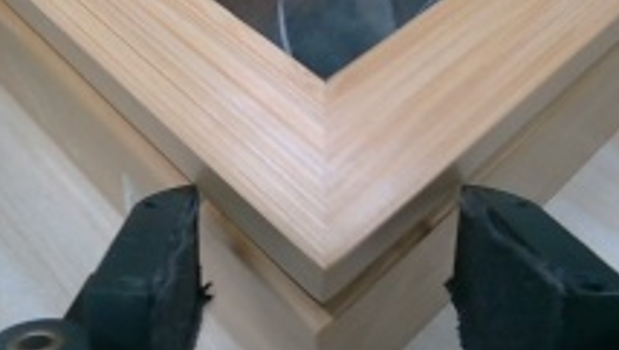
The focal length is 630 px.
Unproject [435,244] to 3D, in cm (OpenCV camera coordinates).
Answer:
(2.1, 1.2, 10.7)

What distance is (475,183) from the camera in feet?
0.347

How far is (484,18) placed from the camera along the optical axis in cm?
10.7

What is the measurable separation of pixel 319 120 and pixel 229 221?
0.068 ft

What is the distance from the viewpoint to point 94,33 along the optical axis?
0.339 ft

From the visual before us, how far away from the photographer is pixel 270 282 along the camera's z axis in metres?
0.093

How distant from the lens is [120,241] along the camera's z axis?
78 mm

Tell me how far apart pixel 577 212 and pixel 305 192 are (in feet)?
0.452

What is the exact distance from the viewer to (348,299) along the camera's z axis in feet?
0.304

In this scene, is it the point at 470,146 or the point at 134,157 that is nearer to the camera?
the point at 470,146

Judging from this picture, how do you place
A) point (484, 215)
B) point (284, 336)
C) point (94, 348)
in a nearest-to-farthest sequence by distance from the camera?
point (94, 348) → point (484, 215) → point (284, 336)

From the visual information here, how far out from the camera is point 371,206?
8.6 cm

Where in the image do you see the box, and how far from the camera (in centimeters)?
[137, 18], 10.5 centimeters

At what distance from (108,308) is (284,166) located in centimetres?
3.3

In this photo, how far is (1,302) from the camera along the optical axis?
0.183m

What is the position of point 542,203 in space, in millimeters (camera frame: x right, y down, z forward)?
(70, 9, 194)

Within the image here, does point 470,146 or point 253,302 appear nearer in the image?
point 470,146
